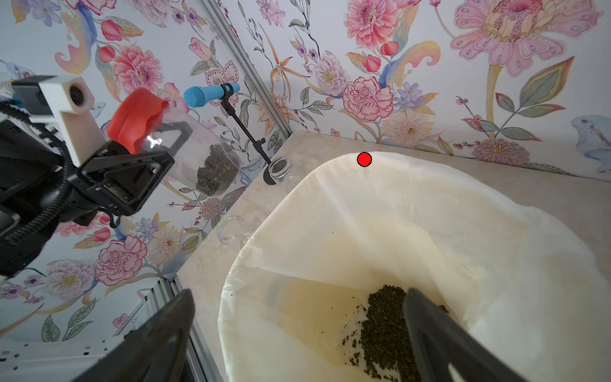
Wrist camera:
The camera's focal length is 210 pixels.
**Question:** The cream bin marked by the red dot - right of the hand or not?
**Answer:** yep

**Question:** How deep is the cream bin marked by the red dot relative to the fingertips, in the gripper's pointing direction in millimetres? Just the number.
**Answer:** 185

